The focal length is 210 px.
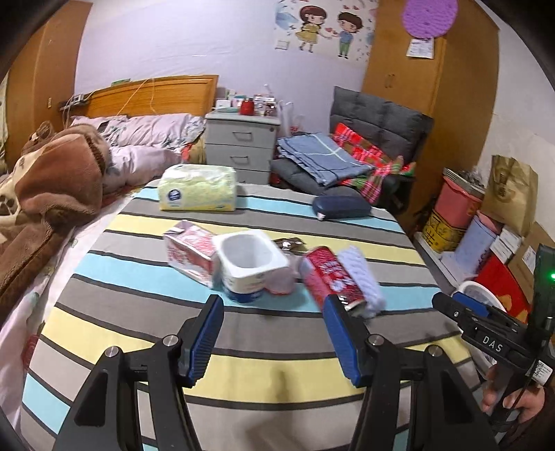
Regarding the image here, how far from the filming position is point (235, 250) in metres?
0.218

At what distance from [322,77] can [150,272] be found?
5.231 ft

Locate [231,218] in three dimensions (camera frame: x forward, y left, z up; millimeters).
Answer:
(345, 72, 40)

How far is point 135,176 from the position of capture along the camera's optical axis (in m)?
0.562

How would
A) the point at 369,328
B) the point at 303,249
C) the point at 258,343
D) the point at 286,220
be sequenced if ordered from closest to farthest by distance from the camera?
the point at 258,343 < the point at 369,328 < the point at 303,249 < the point at 286,220

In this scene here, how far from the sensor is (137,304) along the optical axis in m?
0.190

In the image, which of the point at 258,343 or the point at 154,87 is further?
the point at 154,87

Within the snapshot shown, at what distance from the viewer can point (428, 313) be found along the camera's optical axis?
245 millimetres

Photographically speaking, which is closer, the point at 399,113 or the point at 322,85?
the point at 399,113

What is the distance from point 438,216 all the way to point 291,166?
82.7 centimetres

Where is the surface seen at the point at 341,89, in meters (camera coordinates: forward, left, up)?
(0.731, -0.292, 0.679)

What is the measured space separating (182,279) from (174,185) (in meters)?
0.165

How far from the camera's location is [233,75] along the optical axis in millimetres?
1101

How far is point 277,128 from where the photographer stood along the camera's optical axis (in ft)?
3.276

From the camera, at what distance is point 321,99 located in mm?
1242

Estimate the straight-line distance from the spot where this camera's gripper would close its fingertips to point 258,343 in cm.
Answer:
8.9

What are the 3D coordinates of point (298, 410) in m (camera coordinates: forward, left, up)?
(0.141, -0.020, -0.146)

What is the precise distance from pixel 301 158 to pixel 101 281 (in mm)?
713

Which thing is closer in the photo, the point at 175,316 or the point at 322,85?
the point at 175,316

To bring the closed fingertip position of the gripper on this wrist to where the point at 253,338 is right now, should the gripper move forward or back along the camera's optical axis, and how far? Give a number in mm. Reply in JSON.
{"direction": "forward", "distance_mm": 63}

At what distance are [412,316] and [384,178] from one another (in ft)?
1.638

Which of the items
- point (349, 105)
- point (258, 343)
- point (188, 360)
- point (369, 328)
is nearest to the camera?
point (188, 360)

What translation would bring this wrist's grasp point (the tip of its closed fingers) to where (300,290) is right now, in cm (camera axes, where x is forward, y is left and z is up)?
(12.2, -3.1, -2.3)

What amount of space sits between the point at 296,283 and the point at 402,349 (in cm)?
19.2

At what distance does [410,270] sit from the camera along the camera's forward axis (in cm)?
31.9

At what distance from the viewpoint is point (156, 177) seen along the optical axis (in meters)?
0.648

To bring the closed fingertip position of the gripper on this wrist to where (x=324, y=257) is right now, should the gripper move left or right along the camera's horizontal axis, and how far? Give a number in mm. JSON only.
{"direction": "right", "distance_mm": 55}
